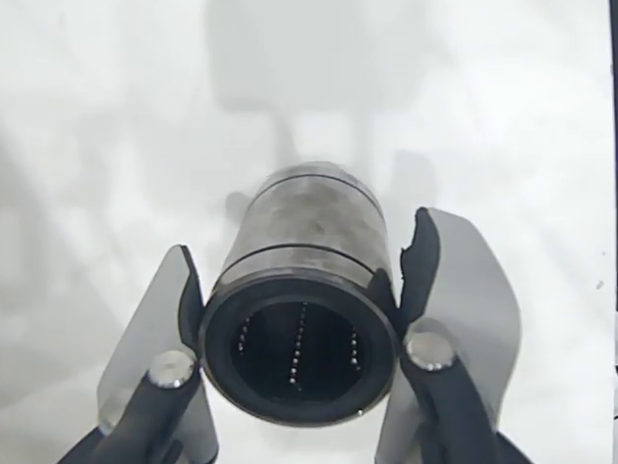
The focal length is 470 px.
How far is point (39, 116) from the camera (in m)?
0.156
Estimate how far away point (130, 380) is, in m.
0.089
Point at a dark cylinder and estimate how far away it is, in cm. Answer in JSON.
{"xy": [297, 330], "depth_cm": 11.8}
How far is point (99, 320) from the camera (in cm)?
19.5
